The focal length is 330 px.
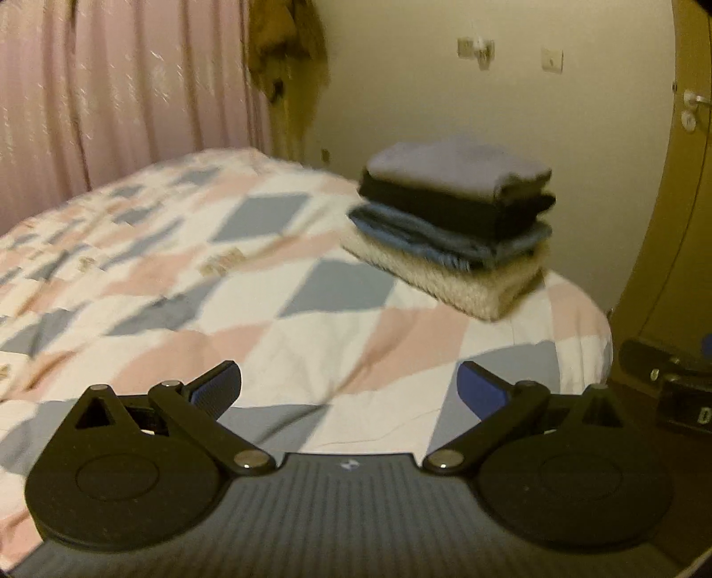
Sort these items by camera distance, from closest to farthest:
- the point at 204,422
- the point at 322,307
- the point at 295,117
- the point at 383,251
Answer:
1. the point at 204,422
2. the point at 322,307
3. the point at 383,251
4. the point at 295,117

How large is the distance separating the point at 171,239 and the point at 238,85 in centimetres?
156.5

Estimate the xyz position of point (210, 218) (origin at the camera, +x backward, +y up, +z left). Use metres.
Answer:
(-0.623, 0.134, 0.283)

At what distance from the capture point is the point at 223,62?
5.108 feet

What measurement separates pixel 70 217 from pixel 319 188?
0.840 metres

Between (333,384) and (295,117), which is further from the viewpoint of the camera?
(295,117)

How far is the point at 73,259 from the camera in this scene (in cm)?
57.4

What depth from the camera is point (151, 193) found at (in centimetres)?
91.0

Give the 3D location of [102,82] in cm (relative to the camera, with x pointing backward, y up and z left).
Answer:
(-113.2, 106.5, 130.3)

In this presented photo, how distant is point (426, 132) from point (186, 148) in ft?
4.393

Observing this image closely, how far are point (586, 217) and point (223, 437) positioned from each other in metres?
1.458

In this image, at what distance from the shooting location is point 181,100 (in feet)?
4.931

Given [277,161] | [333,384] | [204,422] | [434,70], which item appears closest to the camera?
[204,422]

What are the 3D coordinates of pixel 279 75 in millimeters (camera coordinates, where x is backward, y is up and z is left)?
(-1707, 1274, 432)

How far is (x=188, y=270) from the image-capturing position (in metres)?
0.529

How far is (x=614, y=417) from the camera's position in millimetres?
64

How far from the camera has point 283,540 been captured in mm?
40

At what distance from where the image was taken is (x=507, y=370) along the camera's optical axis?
0.306 meters

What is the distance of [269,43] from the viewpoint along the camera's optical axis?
139.3cm

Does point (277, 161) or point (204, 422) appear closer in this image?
point (204, 422)

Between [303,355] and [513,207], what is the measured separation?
302 millimetres

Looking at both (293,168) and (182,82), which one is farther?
(182,82)

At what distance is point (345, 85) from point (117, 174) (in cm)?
141.2
